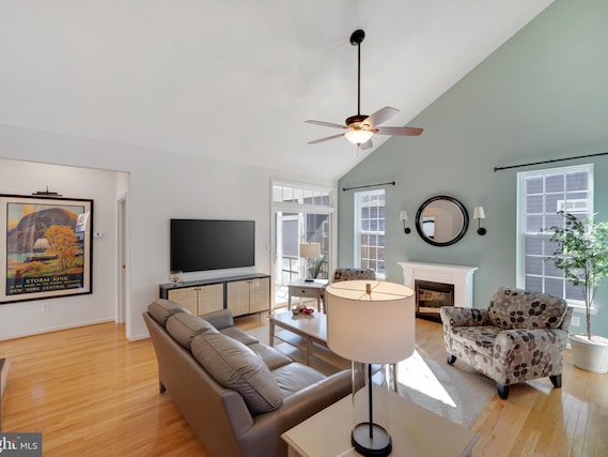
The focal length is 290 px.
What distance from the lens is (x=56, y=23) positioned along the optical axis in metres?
2.41

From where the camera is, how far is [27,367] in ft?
10.4

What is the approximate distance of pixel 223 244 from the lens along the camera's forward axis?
4.65m

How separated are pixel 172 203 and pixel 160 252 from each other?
2.32ft

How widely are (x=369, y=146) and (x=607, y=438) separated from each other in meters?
3.19

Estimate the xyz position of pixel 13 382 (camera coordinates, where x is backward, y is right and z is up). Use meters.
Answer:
(-2.86, -2.82, -1.49)

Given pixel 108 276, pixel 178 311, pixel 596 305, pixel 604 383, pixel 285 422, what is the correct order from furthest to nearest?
pixel 108 276 > pixel 596 305 > pixel 604 383 > pixel 178 311 > pixel 285 422

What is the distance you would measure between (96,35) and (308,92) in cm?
229

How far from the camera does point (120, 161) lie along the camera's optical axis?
3787 mm

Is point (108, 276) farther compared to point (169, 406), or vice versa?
point (108, 276)

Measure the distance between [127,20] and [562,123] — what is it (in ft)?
16.5

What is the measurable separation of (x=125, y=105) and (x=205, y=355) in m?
3.12

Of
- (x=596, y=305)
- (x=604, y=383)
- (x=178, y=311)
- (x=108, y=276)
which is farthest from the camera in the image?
(x=108, y=276)

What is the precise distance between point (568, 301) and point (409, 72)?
3.73m

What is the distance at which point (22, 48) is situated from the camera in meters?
2.56

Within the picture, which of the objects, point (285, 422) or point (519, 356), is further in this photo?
point (519, 356)

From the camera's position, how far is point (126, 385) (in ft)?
9.21

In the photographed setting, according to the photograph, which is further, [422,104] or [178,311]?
[422,104]

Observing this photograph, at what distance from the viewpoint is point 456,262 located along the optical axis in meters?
4.63

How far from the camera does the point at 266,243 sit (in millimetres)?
5250

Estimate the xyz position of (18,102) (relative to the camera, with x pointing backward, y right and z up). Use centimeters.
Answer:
(-299, -289, 128)

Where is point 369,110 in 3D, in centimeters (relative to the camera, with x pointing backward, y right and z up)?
(-453, 103, 185)

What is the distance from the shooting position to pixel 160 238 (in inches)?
163
